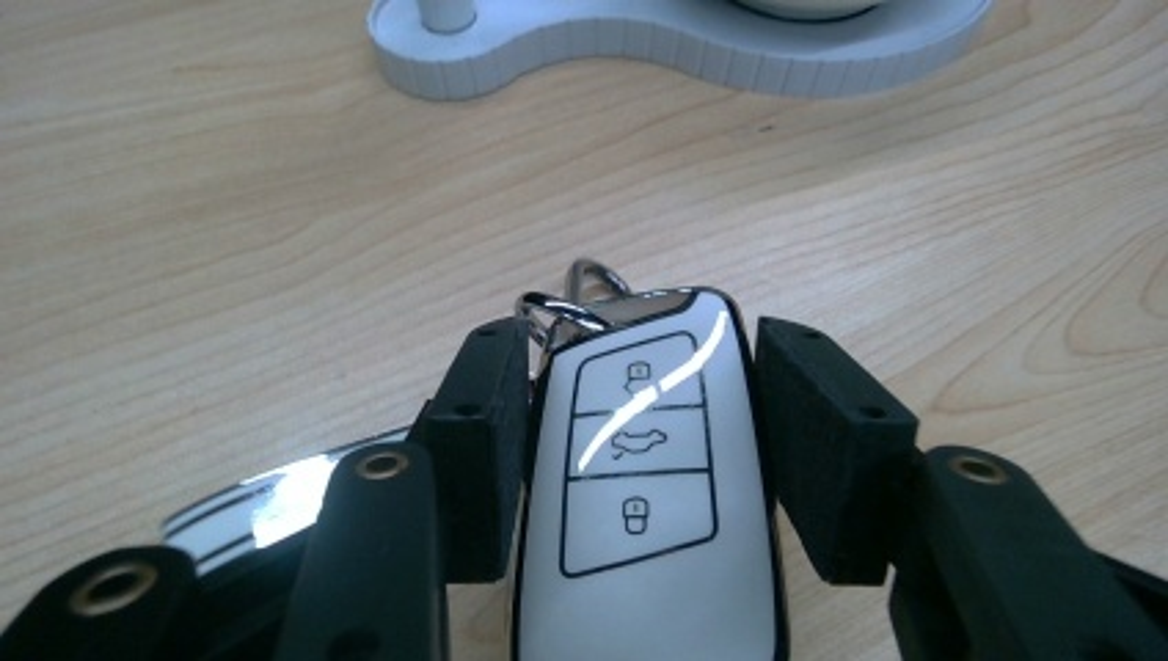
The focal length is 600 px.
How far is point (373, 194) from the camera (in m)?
0.193
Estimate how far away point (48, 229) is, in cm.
18.6
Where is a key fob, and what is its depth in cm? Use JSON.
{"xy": [651, 574], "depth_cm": 7.4}
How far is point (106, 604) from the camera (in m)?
0.052
